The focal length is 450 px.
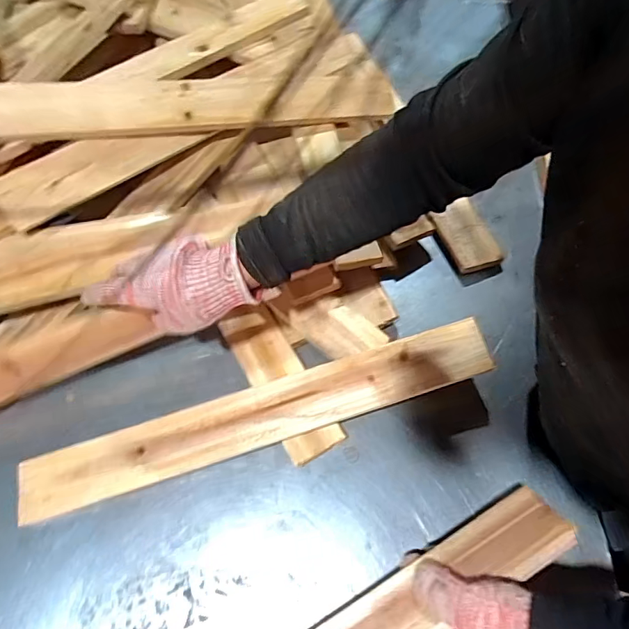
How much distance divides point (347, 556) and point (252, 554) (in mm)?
91

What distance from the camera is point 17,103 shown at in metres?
0.495

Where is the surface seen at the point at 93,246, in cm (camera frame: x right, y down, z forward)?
(-24.4, -7.6, 50.3)

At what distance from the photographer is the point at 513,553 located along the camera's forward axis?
13.75 inches

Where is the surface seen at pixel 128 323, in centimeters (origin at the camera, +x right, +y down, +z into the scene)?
(-19.2, 0.9, 46.9)

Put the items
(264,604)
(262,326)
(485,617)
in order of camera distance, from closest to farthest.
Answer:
(485,617), (264,604), (262,326)

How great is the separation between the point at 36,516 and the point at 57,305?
217mm

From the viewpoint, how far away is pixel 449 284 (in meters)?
0.565

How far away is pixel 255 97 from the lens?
1.890ft

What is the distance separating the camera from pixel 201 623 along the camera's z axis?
1.339ft

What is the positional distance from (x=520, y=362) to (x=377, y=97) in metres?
0.414

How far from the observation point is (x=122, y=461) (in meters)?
0.450

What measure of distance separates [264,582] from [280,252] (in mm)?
306

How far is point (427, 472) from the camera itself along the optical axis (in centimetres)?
46.1

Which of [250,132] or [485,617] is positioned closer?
[485,617]

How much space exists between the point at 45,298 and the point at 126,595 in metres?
0.307

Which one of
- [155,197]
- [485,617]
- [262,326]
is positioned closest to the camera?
[485,617]

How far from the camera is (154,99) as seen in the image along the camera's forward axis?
54.1 cm

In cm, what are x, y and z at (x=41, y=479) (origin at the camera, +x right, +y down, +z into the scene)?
(-26.4, 16.0, 44.6)

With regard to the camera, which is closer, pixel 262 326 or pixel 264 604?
pixel 264 604

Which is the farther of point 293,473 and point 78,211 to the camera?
point 78,211

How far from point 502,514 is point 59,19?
958 millimetres

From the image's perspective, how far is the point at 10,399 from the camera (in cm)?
48.1
